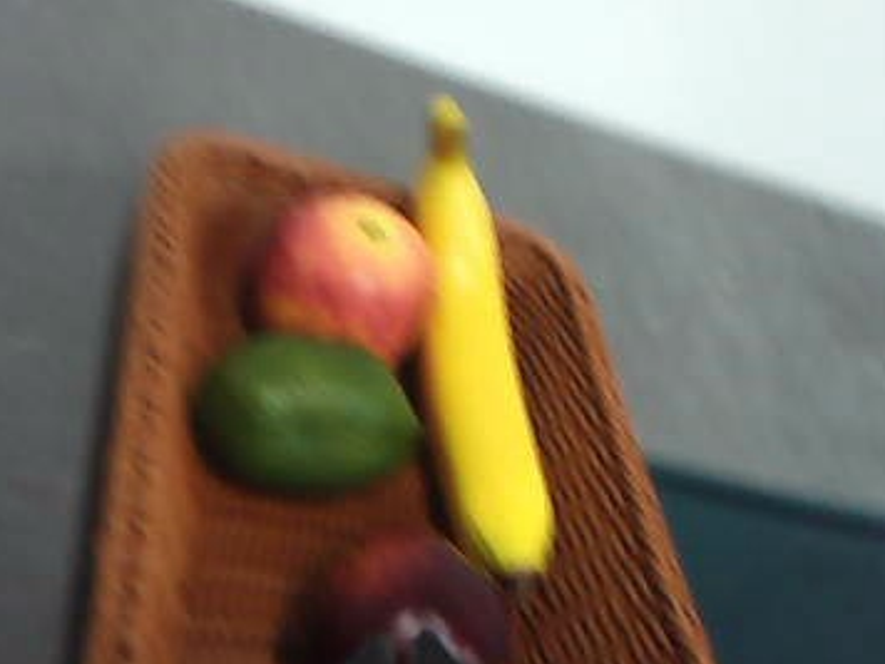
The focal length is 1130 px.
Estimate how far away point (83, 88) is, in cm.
56.4
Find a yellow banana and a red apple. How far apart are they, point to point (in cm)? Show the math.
Yellow banana: at (483, 369), depth: about 44.3 cm
Red apple: at (344, 272), depth: about 41.9 cm
Difference across the image: about 6.4 cm
Depth difference = 44.3 - 41.9 = 2.4 cm
Total distance = sqrt(difference across the image^2 + depth difference^2) = sqrt(6.4^2 + 2.4^2) = 6.8 cm
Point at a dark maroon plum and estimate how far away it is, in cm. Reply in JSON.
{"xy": [418, 595], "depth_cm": 33.2}
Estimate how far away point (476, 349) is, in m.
0.45
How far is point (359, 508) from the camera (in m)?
0.42
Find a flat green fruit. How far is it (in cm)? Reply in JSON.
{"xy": [307, 411], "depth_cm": 37.8}
